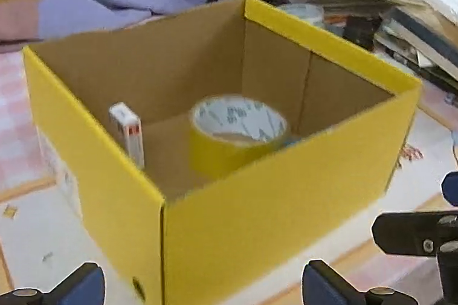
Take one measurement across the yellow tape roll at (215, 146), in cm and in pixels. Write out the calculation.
Physical size ≈ 8.2 cm
Edges: (190, 137), (286, 137)
Size in pixels = 286 - 190 = 96 px
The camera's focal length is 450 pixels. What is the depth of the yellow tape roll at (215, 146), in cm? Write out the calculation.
Depth = focal length * physical size / size in pixels = 450 * 8.2 / 96 = 38.4 cm
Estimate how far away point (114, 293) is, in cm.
29.9
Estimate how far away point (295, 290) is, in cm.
30.9
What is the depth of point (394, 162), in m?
0.365
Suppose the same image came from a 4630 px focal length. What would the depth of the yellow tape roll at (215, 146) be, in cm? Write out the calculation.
Depth = focal length * physical size / size in pixels = 4630 * 8.2 / 96 = 395.5 cm
